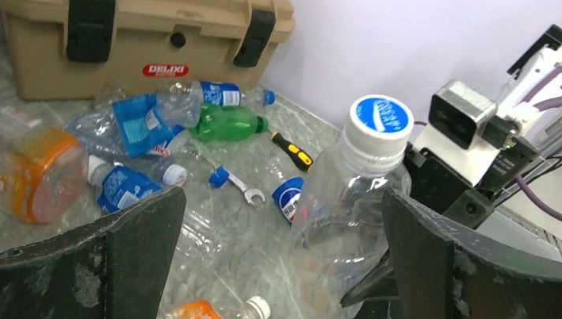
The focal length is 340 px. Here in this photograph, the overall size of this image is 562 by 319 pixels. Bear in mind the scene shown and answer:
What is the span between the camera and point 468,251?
0.08 m

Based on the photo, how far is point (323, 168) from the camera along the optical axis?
180 millimetres

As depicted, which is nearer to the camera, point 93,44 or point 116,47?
point 93,44

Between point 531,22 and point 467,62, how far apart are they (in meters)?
0.13

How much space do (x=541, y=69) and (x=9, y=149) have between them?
597 millimetres

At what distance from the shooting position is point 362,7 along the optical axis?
2.290 feet

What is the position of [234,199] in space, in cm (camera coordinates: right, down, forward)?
(-7.2, 6.2, 53.7)

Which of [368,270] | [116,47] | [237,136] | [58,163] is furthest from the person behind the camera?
[237,136]

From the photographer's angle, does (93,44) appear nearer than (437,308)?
No

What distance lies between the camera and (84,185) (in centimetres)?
41.8

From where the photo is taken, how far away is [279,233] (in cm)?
52.6

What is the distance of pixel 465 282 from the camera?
0.07m

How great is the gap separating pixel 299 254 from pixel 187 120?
32.1cm

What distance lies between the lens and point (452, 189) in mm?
258

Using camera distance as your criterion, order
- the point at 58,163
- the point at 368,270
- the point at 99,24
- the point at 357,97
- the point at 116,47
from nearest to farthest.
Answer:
the point at 368,270 < the point at 58,163 < the point at 99,24 < the point at 116,47 < the point at 357,97

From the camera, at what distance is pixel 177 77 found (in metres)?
0.60

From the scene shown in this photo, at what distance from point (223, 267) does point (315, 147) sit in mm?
347

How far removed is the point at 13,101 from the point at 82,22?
175 mm

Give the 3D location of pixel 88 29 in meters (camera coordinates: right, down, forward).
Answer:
(-0.243, -0.164, 0.436)

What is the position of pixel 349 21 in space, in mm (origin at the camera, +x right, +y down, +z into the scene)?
(146, -297, 721)

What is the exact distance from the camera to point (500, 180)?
1.003 ft

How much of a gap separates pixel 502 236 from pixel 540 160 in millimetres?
209

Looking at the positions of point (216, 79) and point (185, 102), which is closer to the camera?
point (185, 102)
